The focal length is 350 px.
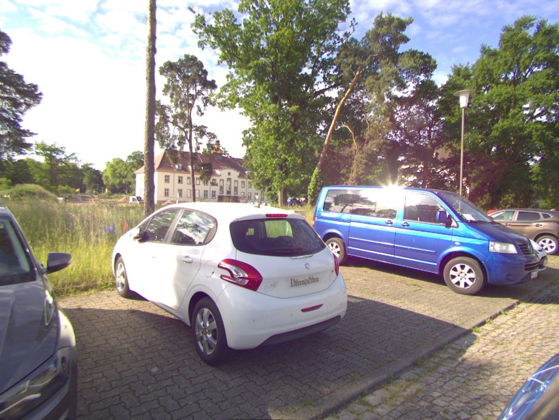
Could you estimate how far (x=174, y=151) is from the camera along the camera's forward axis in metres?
49.8

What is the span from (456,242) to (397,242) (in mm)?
1168

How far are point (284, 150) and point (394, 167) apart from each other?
614 inches

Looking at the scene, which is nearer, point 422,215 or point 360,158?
point 422,215

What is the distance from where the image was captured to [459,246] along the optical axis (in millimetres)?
6628

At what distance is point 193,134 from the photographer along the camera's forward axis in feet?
162

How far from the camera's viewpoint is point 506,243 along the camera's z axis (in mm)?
6384

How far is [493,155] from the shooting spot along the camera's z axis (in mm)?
41294

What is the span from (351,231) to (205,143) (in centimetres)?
4466

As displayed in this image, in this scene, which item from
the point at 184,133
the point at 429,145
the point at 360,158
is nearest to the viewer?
the point at 360,158

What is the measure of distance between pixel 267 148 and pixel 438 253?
3444cm

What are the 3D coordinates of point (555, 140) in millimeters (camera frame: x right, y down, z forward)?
(33651, -8221, 44184)

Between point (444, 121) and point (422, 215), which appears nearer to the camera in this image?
point (422, 215)

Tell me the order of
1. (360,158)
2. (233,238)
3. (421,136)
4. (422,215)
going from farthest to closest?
1. (421,136)
2. (360,158)
3. (422,215)
4. (233,238)

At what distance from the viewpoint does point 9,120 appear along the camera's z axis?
118 feet

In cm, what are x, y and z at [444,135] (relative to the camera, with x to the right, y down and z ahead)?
(2200, -957, 4755)

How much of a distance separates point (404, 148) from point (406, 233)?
38950 mm

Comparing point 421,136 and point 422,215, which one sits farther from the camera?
point 421,136

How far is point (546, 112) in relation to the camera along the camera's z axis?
163ft

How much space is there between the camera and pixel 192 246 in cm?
364

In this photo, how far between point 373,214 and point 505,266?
2674 millimetres

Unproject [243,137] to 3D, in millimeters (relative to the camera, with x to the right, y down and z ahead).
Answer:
(-7380, -14069, 69623)

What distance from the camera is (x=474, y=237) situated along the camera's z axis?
6.51 metres
